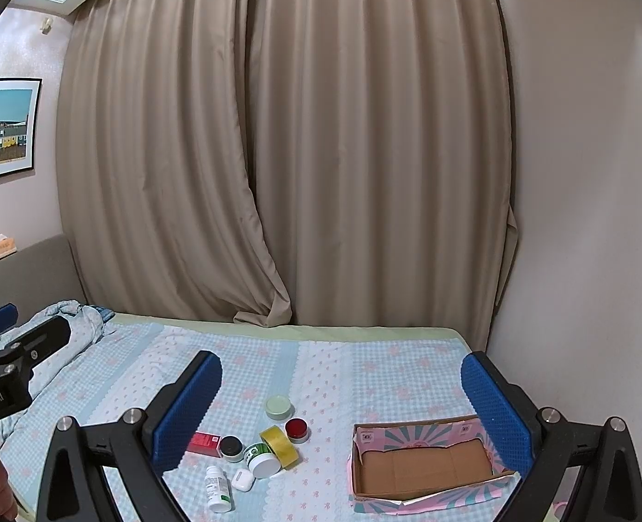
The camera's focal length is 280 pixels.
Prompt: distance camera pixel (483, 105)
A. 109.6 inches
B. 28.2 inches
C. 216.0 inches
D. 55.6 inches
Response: B

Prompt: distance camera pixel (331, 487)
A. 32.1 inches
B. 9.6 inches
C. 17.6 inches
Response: C

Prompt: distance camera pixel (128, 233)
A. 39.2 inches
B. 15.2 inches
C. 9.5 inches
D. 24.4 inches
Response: A

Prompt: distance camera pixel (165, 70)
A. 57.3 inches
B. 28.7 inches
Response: B

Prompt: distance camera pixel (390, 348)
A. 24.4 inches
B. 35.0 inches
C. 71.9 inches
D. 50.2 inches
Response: B

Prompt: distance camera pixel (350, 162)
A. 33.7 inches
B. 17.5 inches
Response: A

